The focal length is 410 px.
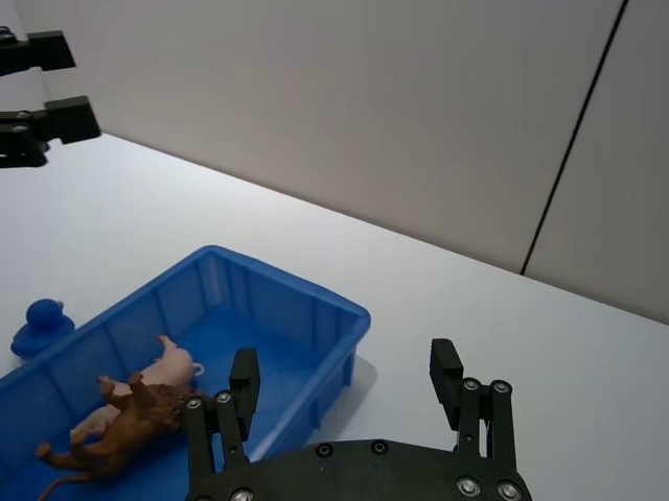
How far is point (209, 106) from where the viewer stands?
0.618 m

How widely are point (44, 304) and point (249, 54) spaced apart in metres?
0.381

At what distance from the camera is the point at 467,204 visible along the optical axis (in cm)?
47.7

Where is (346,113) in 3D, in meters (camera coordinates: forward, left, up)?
(0.506, -0.018, 0.170)

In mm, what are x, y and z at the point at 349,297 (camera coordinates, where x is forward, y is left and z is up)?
(442, -19, -50)

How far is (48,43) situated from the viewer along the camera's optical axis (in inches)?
9.03

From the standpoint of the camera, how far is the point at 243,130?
608 mm

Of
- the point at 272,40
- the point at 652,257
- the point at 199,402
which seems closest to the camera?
the point at 199,402

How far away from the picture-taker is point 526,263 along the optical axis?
1.552 feet

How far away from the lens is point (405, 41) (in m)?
0.428

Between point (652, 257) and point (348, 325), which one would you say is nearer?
point (348, 325)

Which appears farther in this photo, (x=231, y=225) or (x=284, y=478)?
(x=231, y=225)

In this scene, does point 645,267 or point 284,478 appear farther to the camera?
point 645,267

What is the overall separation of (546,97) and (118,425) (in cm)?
44.5

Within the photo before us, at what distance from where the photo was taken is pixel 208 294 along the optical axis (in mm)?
401

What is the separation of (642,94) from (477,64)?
0.142m

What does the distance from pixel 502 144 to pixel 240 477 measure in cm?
41.2

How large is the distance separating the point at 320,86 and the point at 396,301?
27.9 centimetres

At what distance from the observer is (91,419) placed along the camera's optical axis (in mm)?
288

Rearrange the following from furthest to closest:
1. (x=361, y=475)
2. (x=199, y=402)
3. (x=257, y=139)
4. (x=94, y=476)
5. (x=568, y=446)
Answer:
(x=257, y=139)
(x=568, y=446)
(x=94, y=476)
(x=199, y=402)
(x=361, y=475)

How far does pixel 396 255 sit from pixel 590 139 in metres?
0.230

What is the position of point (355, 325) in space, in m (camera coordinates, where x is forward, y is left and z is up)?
(0.311, -0.018, -0.056)

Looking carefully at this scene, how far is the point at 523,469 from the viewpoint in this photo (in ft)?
0.972
